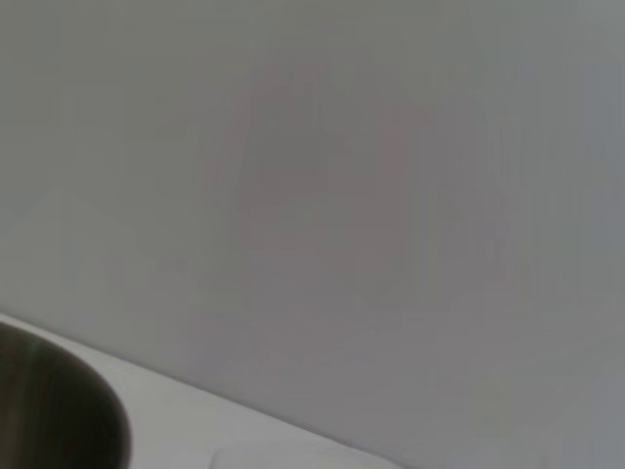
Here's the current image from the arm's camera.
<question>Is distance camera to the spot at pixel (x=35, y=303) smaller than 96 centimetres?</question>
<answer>Yes</answer>
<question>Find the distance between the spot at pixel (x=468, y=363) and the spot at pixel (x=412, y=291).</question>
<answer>About 54 millimetres</answer>
